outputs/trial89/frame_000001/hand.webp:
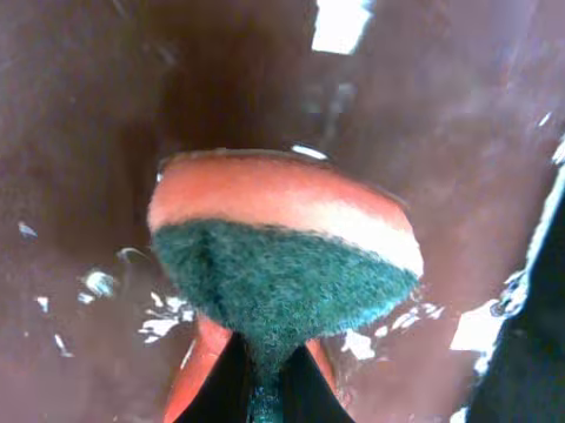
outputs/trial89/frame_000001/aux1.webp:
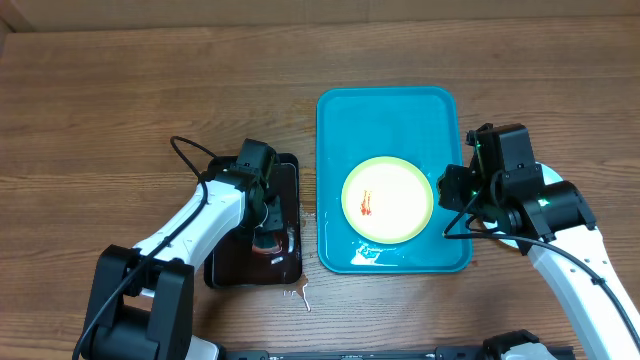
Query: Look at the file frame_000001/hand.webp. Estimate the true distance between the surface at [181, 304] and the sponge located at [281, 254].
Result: approx. 4.1 cm
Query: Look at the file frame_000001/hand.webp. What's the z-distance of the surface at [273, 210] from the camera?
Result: approx. 7.1 cm
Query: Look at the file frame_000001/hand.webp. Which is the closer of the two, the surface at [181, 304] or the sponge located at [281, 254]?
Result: the sponge located at [281, 254]
